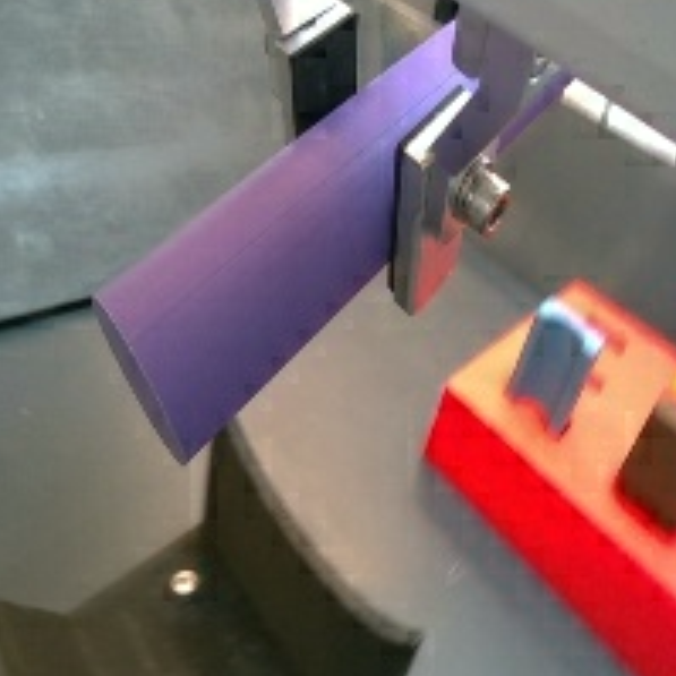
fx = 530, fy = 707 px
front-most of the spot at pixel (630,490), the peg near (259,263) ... the peg near (259,263)
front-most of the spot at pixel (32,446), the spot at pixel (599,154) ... the spot at pixel (32,446)
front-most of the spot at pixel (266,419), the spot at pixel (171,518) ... the spot at pixel (171,518)
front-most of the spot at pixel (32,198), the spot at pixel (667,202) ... the spot at pixel (32,198)
